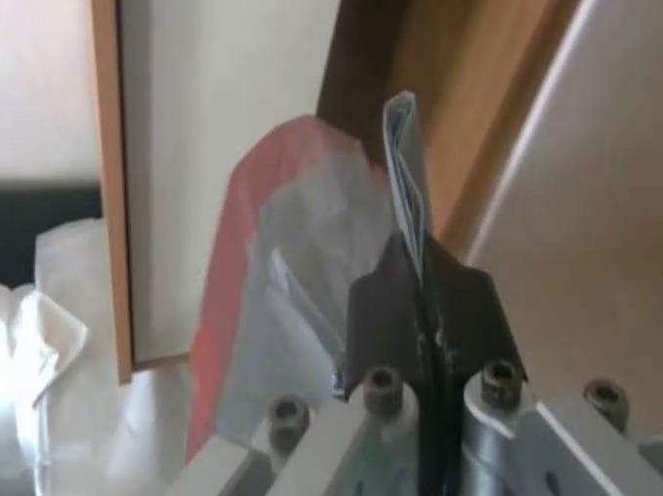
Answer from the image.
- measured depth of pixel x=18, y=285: 719 millimetres
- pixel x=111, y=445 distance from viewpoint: 562 millimetres
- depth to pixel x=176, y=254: 453 millimetres
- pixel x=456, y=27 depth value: 555 millimetres
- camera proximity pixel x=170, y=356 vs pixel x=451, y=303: Pixel x=451, y=303
